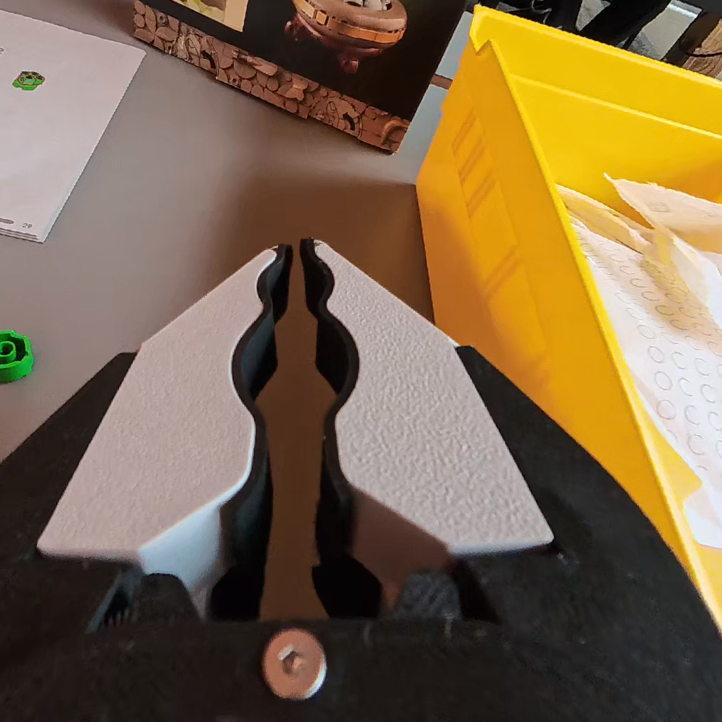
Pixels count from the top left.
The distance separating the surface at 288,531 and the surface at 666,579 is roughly 142 mm.
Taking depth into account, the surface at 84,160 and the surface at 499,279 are 209 mm apart.
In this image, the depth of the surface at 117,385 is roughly 85 mm.
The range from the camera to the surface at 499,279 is 205 mm.
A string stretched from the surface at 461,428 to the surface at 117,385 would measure 56 mm.
